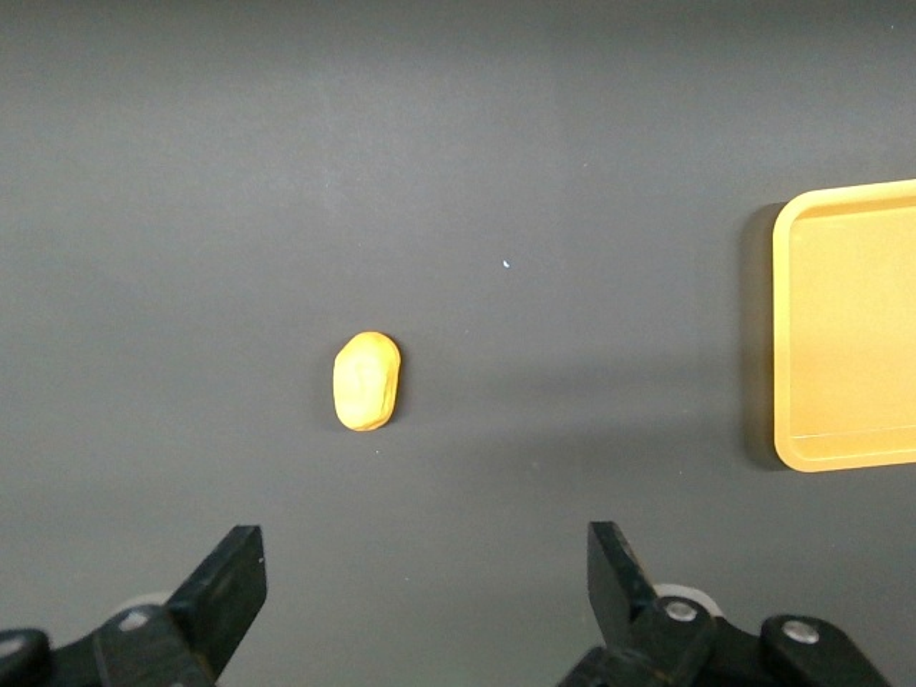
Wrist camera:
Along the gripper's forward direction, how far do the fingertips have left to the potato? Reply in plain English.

Along the tool axis, the potato sits beyond the tool tip by 33.3 cm.

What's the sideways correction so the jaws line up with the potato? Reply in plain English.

To line the gripper up with the potato, it needs to move 7.4 cm left.

